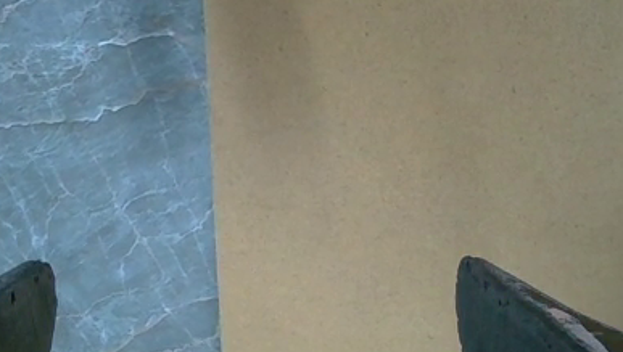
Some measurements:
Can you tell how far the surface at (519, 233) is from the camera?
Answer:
The depth is 23.4 cm.
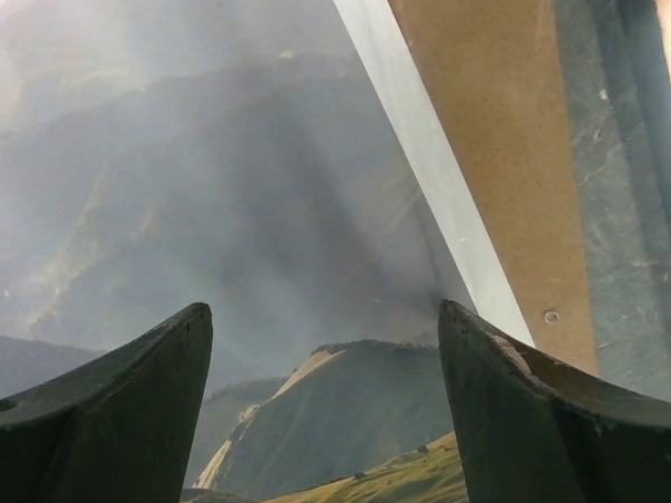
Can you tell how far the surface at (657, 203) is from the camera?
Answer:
The depth is 13.1 cm.
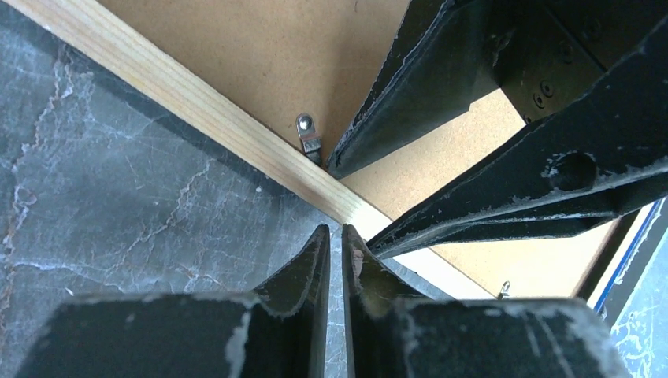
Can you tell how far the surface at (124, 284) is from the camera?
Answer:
The depth is 13.3 cm.
